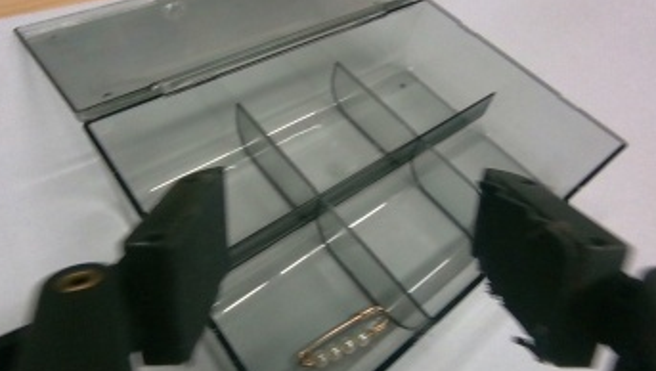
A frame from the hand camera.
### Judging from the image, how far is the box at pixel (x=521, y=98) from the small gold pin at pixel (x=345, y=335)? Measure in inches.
5.7

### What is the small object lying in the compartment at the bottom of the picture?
A gold safety pin with beads

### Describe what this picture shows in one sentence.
Two black gripper fingers are positioned over an open, see-through grey box with dividers, which holds a gold pin decorated with pearl-like beads.

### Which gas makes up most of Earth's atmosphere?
Nitrogen

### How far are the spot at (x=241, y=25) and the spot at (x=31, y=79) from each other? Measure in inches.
4.7

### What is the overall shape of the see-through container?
Rectangular

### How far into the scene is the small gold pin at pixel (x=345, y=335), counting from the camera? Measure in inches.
6.3

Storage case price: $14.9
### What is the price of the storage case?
$14.9

